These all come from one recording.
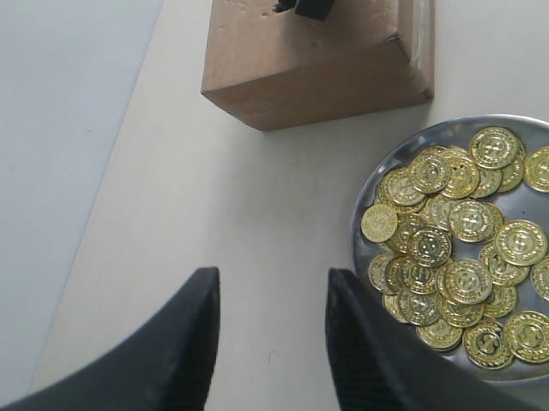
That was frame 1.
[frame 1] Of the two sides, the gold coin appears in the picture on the right.
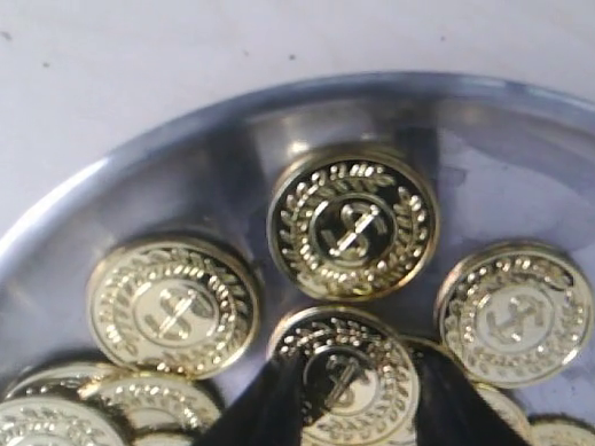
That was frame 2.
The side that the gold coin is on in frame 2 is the left.
